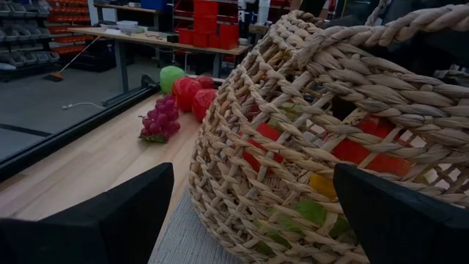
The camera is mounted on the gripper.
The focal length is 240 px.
Measured only along the gripper's pointing direction, how far away from the fingertips is the yellow pepper near column 321, row 183 in inches? Reply in plain English. Counting only the direction the gripper points, the yellow pepper near column 321, row 183 is ahead of the jaw tips by 1.4 inches.
Where is the red round fruit near column 206, row 95 left-right relative to the gripper fingers, and how far in inches? Reply in plain English. Measured sideways from the fingers, the position of the red round fruit near column 206, row 95 is 3.1 inches left.
What is the two-direction offset between the gripper axis and the looped handle near column 432, row 19 in inches? Reply in plain English. Along its own axes, the gripper should go toward the looped handle near column 432, row 19 by 2.9 inches right and 2.6 inches up.
I need to line up with the yellow pepper near column 321, row 183. How far sideways in inches? Reply in plain English. The sideways correction needed to align the end effector with the yellow pepper near column 321, row 183 is 1.7 inches right.
Find how much the yellow pepper near column 321, row 183 is above or below the end effector axis, per the wrist camera. Use inches. Reply in plain English. Seen from the wrist camera, the yellow pepper near column 321, row 183 sits off the gripper axis vertically, at 1.0 inches down.
How far must the jaws travel forward to reach the level of the red round fruit near column 206, row 95 in inches? Reply in plain English. Along where the gripper points, the separation between its tips and the red round fruit near column 206, row 95 is 17.0 inches.
